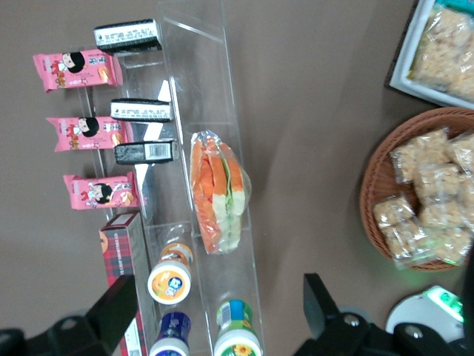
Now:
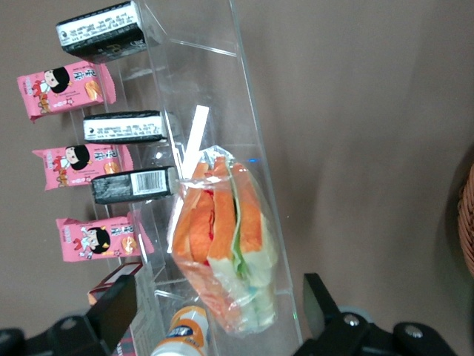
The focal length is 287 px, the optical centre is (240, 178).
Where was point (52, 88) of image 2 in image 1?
[69, 68]
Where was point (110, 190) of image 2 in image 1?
[129, 154]
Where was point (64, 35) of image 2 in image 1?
[100, 37]
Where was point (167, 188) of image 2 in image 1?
[171, 156]
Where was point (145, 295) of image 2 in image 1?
[139, 236]
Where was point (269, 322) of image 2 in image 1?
[235, 246]
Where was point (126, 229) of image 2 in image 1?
[126, 186]
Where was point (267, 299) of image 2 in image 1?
[238, 226]
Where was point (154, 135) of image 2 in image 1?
[163, 118]
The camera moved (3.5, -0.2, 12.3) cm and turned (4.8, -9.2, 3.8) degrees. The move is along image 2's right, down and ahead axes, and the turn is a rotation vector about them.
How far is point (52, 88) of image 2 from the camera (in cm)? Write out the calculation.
Match in image 1: (69, 68)
Lens distortion: small
Corrected for the turn = (69, 68) rotated by (-4.8, 9.2, -3.8) degrees = (124, 111)
Parallax in x = 124 - 52 = 72 px
Pixels from centre = 124 - 240 = -116 px
Depth = (focal length * move right - pixels from centre * move ahead) / parallax = (287 * 3.5 - (-116) * 12.3) / 72 = (1004.5 - (-1426.8)) / 72 = 2431.3 / 72 = 33.8 cm
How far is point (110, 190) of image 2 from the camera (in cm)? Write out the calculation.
Match in image 1: (129, 154)
Lens distortion: small
Corrected for the turn = (129, 154) rotated by (-4.8, 9.2, -3.8) degrees = (179, 184)
Parallax in x = 179 - 110 = 69 px
Pixels from centre = 179 - 240 = -61 px
Depth = (focal length * move right - pixels from centre * move ahead) / parallax = (287 * 3.5 - (-61) * 12.3) / 69 = (1004.5 - (-750.3)) / 69 = 1754.8 / 69 = 25.4 cm
